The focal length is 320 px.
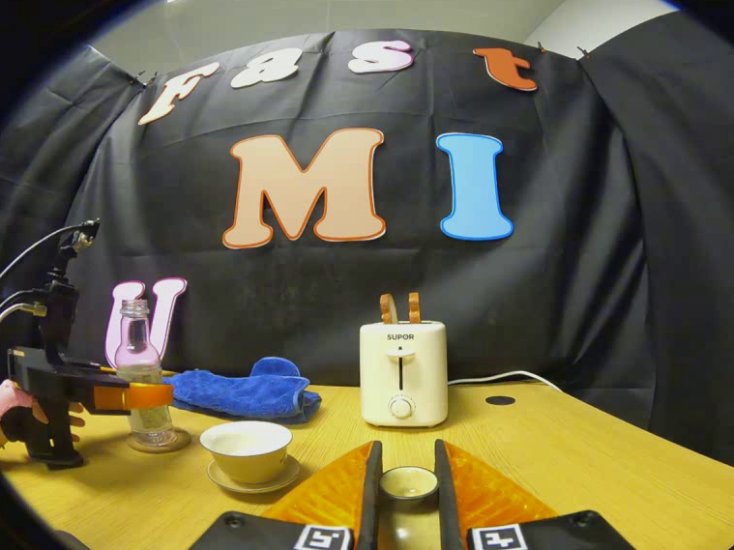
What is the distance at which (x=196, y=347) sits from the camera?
718mm

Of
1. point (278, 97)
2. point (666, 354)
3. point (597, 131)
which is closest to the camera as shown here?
point (666, 354)

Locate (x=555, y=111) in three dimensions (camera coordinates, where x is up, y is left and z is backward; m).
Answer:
(0.559, -0.503, -0.655)

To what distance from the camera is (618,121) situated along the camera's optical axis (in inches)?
21.82

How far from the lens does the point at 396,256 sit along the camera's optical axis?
0.671 m

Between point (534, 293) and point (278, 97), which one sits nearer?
point (534, 293)

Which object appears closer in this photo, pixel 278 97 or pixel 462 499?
pixel 462 499

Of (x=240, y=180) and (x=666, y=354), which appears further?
(x=240, y=180)

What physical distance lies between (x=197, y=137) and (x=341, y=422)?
94.4cm

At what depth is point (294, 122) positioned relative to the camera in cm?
73.9

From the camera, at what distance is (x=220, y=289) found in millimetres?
713

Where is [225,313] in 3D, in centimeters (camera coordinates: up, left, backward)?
(-9.8, 35.3, -71.1)

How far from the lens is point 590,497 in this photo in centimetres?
13.8

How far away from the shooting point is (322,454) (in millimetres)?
308

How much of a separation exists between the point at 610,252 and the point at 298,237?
27.41 inches

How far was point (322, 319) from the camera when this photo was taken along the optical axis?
2.279 feet

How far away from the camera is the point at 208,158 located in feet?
2.441

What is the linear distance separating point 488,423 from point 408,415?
12.3 centimetres

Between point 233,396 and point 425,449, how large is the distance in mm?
325

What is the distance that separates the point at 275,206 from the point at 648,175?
88.5cm

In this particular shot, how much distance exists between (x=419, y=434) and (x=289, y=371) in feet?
0.994

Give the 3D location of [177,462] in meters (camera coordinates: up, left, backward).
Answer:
(-0.227, 0.232, -0.245)

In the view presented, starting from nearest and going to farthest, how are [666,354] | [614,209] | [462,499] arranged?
[462,499], [666,354], [614,209]
